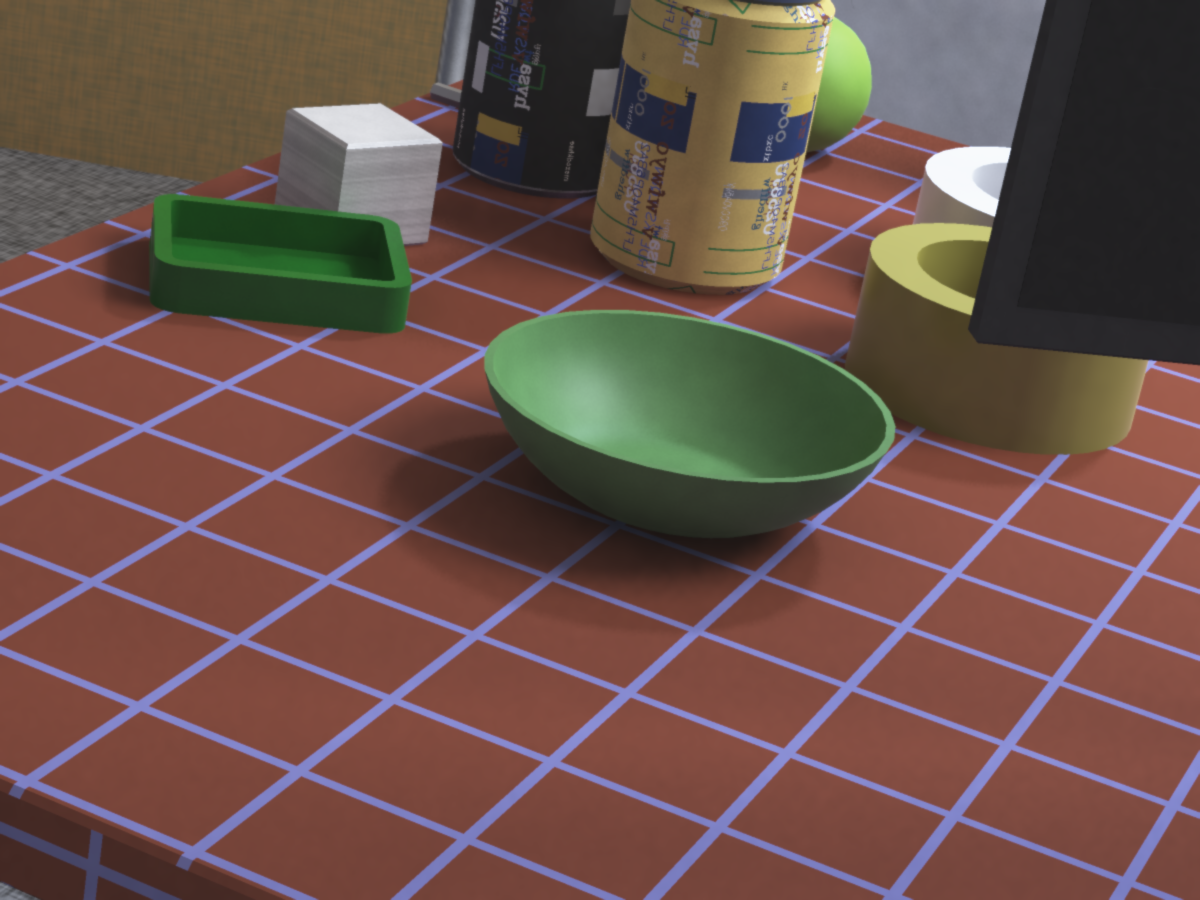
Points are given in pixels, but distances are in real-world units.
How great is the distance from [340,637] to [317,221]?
0.308 m

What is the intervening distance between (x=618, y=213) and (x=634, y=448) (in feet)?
0.609

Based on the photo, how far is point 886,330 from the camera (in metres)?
1.031

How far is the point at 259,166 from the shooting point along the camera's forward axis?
1.170 meters

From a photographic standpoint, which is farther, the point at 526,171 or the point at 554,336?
the point at 526,171

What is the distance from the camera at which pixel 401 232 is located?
110.5 cm

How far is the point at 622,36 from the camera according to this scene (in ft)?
3.851

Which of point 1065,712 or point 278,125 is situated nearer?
point 1065,712

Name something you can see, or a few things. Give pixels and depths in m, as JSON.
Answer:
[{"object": "bowl", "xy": [684, 420], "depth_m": 0.970}, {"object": "cube", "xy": [360, 165], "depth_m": 1.079}]

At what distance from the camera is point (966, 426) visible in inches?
40.10

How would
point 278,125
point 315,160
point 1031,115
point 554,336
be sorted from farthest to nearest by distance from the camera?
1. point 278,125
2. point 315,160
3. point 554,336
4. point 1031,115

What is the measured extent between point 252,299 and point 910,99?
0.710 m

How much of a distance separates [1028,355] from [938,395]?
3.7 cm

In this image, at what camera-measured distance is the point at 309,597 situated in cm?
82.3

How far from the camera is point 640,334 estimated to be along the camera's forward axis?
3.201 ft

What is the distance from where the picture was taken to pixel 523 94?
1174 mm

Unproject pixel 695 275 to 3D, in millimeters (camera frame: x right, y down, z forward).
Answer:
(38, -70, 1108)

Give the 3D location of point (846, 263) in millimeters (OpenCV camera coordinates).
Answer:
(105, -79, 1182)
